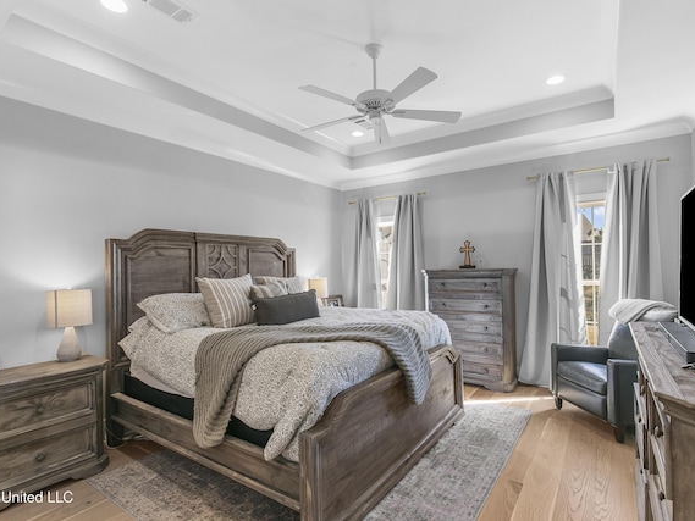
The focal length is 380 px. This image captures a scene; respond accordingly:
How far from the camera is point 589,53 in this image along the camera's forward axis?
109 inches

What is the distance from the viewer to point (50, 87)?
2766mm

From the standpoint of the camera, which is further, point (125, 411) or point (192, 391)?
point (125, 411)

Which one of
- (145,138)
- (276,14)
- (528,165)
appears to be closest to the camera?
(276,14)

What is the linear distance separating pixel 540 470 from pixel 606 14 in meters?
2.94

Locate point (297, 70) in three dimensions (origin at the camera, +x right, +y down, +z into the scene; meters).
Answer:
(-0.40, -1.52, 3.06)

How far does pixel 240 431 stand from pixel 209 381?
33cm

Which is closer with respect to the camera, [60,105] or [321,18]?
[321,18]

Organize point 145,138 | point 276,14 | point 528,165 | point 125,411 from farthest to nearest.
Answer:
point 528,165 → point 145,138 → point 125,411 → point 276,14

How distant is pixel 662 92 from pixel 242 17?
10.1 feet

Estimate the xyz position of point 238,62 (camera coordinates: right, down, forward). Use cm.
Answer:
(-83, -151, 294)

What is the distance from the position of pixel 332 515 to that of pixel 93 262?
2.63 meters

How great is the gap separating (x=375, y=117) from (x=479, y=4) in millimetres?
921

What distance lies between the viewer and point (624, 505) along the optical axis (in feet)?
6.88

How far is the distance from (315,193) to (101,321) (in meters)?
3.10

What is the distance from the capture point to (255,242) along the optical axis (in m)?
4.35

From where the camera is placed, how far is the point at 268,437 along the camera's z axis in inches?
79.6

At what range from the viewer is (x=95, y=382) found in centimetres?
270

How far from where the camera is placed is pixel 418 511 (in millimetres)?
2110

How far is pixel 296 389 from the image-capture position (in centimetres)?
187

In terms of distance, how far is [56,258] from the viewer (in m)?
2.92

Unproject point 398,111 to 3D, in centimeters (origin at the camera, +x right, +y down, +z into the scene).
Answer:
(37, -107, 274)

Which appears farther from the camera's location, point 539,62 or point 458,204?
point 458,204
